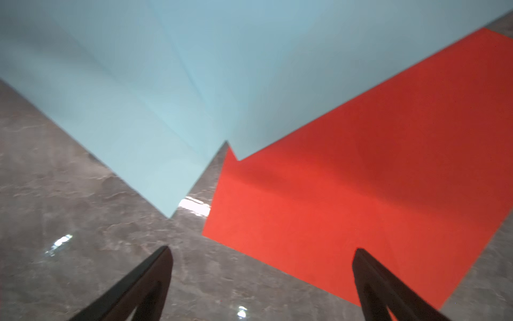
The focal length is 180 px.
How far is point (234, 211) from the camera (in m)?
0.14
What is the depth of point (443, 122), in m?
0.12
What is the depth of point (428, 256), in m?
0.13
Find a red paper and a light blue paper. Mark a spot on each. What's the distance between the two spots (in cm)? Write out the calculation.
Red paper: at (391, 178), depth ≈ 12.5 cm
Light blue paper: at (49, 67), depth ≈ 13.7 cm
Difference in the image plane ≈ 26.3 cm
Depth difference = 13.7 - 12.5 = 1.2 cm
Straight-line distance = sqrt(difference in the image plane^2 + depth difference^2) = sqrt(26.3^2 + 1.2^2) = 26.3 cm
